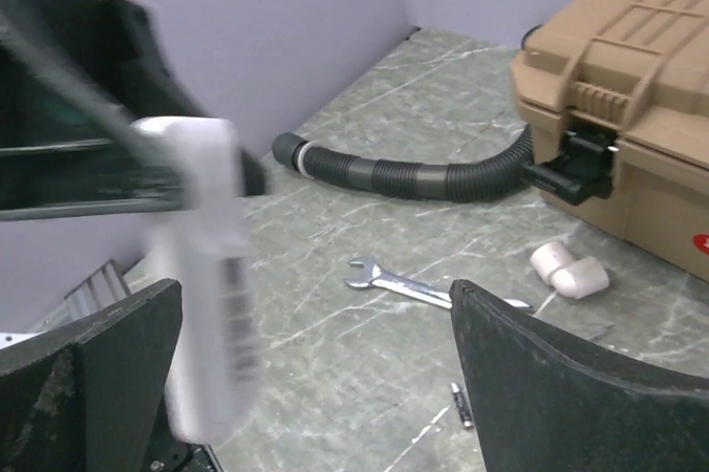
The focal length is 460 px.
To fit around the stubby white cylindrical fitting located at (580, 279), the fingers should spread 1.3 inches.
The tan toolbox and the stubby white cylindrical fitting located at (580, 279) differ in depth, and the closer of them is the tan toolbox.
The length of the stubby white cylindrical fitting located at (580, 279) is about 1.9 inches.
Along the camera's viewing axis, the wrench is 21.6 inches out.
